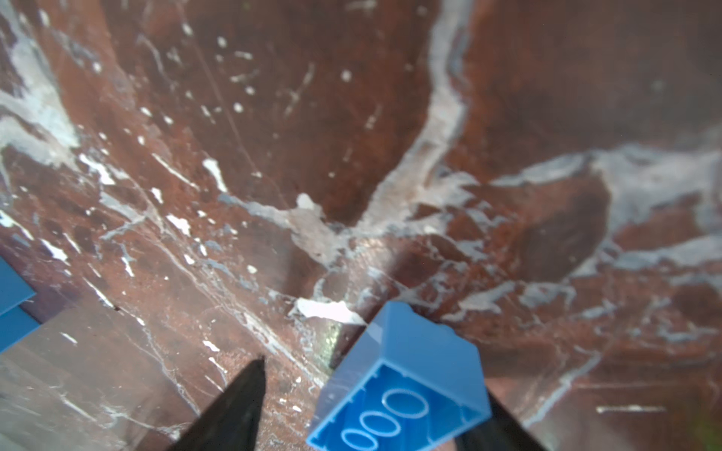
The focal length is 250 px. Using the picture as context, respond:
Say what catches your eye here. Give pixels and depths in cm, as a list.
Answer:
- blue brick (410, 343): 7.4 cm

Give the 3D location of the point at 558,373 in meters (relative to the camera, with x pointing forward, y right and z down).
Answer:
(0.084, 0.069, 0.045)

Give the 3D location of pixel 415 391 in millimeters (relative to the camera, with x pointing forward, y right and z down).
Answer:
(72, 18, 43)

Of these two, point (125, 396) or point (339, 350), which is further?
point (125, 396)

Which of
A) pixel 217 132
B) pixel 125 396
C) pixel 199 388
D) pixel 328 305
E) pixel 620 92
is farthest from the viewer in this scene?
pixel 125 396

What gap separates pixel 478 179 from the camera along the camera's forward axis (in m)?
0.062

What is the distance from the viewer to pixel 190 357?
13.8cm

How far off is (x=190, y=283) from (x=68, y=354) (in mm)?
162

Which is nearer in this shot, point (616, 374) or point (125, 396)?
point (616, 374)

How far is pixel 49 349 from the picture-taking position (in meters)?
0.182

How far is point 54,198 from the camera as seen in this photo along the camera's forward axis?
0.101 metres

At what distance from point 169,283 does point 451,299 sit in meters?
0.114

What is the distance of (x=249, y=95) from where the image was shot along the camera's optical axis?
0.065 meters

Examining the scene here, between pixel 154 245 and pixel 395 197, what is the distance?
3.79 inches

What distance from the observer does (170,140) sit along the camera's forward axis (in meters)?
0.076

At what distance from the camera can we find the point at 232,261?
0.312 feet

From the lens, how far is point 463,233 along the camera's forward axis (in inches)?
2.72
